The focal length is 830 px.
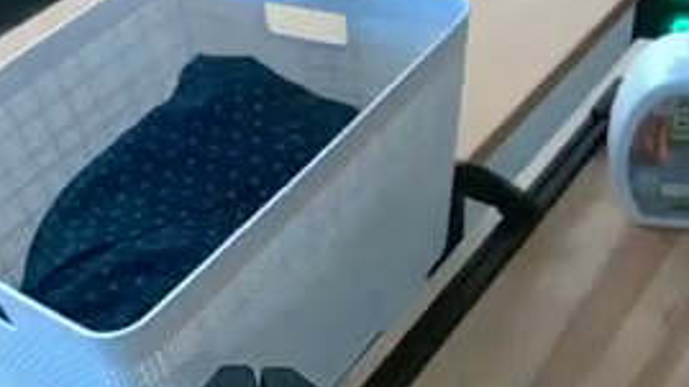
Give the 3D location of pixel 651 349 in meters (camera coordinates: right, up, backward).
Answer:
(0.210, -0.110, -0.618)

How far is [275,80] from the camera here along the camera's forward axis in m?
0.660

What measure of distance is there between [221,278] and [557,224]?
1.251 feet

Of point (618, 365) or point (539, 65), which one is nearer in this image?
point (618, 365)

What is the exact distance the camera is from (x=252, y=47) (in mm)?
724

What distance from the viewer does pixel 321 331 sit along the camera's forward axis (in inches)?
21.84

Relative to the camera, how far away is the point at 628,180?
0.698m

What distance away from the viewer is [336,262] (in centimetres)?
53.8

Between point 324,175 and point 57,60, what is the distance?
294mm

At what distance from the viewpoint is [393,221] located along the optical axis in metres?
0.590

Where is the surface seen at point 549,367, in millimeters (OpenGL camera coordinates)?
(141, -124, -612)

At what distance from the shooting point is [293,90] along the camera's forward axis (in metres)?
0.652

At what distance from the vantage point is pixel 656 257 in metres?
0.688

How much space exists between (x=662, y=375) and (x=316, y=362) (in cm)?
23.5

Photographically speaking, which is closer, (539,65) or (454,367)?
(454,367)

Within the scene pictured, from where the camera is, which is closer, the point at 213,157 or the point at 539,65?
the point at 213,157

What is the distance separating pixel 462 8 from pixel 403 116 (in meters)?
0.096

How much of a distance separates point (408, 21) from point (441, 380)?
0.259 m

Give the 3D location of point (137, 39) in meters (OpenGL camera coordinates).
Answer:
(-0.181, 0.134, -0.714)

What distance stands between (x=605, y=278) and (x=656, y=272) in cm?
3.6

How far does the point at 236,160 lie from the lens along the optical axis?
1.949 ft
